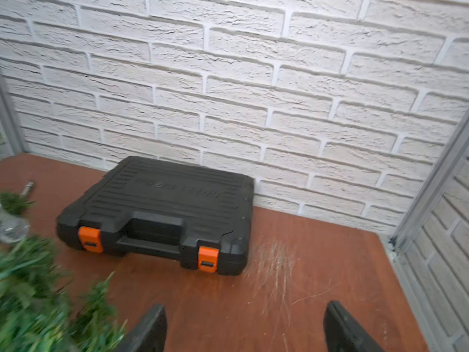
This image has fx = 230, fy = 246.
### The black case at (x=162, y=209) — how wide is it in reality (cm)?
Around 34.6 centimeters

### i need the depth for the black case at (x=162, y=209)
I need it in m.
Around 0.466 meters

